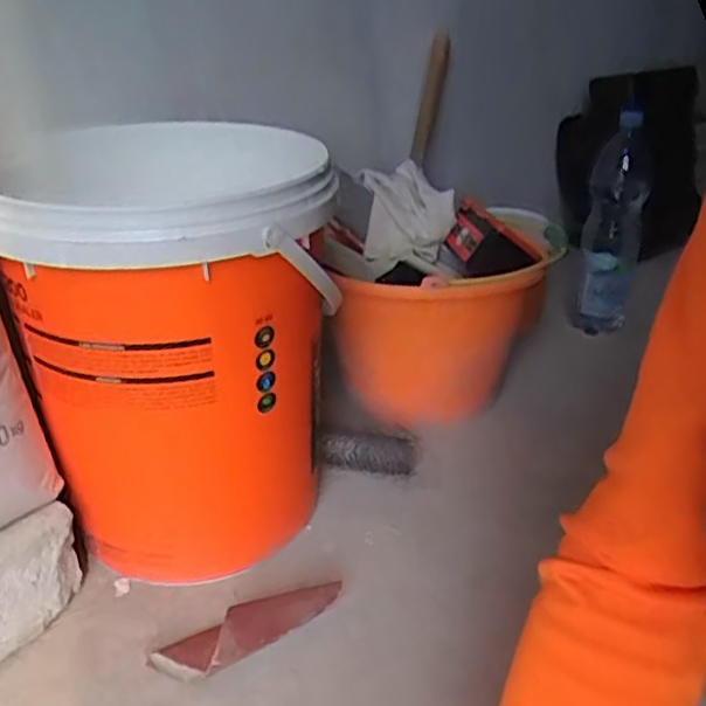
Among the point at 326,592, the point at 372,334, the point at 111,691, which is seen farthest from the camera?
the point at 372,334

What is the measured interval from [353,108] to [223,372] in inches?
21.72

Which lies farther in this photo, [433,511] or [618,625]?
[433,511]

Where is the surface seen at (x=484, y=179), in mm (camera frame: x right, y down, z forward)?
(233, -308, 1318)

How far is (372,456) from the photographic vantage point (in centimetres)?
83.9

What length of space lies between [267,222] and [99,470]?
0.272 meters

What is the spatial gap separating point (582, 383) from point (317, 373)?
0.628m

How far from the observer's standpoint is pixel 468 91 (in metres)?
1.213

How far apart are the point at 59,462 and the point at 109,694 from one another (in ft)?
0.665

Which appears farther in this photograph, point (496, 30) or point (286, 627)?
point (496, 30)

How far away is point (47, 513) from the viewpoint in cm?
63.8

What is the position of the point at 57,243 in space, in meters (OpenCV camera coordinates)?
(-0.210, -0.078, 0.529)

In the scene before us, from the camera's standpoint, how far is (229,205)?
533mm

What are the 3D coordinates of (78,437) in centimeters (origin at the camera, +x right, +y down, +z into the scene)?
(-23.5, 7.3, 63.7)

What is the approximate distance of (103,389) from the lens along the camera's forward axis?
1.958ft

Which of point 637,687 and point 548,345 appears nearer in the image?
point 637,687

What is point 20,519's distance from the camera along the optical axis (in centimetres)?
61.3

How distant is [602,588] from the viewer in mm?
385

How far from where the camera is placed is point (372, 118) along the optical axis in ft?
3.490

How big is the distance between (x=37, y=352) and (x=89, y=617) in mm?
256

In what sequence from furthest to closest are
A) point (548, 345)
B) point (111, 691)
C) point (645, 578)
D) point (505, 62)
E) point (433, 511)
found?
point (505, 62)
point (548, 345)
point (433, 511)
point (111, 691)
point (645, 578)

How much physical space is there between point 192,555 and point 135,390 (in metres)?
0.196

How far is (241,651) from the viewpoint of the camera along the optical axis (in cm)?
63.1
